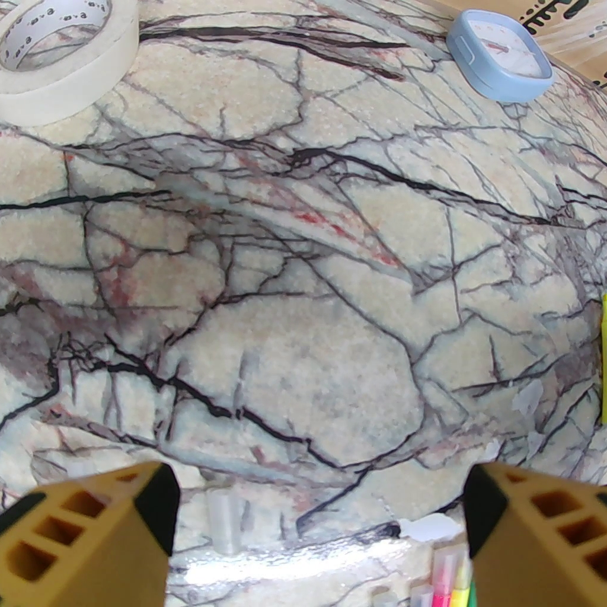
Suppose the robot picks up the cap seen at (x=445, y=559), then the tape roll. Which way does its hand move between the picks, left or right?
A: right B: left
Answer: B: left
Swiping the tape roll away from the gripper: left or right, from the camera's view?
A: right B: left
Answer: B: left
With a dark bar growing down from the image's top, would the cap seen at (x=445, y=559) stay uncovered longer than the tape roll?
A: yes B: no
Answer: A: yes
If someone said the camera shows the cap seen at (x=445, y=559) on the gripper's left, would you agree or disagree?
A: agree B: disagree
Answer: B: disagree
